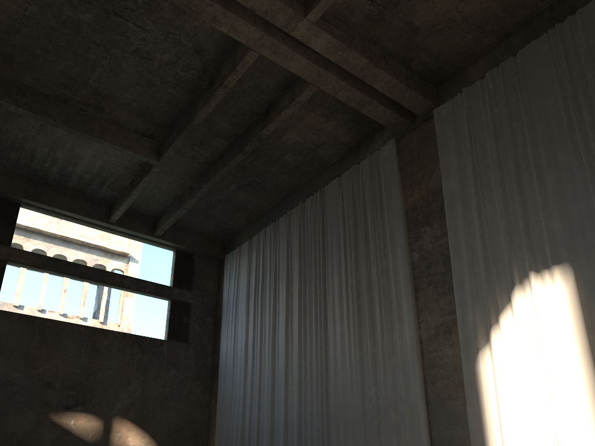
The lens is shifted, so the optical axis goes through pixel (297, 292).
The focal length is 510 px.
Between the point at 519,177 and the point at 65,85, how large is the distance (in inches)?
370

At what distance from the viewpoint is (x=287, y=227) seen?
566 inches

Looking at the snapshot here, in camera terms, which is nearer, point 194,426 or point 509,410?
point 509,410

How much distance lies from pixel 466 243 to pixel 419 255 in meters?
1.26

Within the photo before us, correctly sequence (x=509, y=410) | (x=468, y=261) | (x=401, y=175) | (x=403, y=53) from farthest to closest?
1. (x=401, y=175)
2. (x=403, y=53)
3. (x=468, y=261)
4. (x=509, y=410)

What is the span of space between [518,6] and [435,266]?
16.0ft

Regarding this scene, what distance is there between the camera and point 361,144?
12782 mm

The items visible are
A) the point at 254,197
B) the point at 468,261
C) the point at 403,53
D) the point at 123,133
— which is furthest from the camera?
the point at 254,197

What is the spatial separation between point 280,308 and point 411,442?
18.6 feet

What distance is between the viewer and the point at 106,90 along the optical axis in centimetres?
1112

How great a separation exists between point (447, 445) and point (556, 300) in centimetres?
306

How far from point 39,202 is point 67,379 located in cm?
499

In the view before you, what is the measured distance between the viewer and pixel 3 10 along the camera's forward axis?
30.5ft

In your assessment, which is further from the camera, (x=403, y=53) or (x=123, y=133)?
(x=123, y=133)

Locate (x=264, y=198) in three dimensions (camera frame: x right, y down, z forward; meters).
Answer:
(-0.97, -2.78, 15.15)

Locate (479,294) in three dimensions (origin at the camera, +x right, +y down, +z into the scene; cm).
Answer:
(315, 5, 886)

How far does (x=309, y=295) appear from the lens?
12.8 metres

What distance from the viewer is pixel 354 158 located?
12.9 metres

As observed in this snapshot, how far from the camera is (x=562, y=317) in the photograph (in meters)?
7.54

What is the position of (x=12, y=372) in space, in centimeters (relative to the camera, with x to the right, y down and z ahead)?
(-722, 204, 1293)

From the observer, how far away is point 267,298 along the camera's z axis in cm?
1438

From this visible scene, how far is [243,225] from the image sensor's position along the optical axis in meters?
16.7

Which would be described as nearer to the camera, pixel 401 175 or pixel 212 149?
pixel 401 175
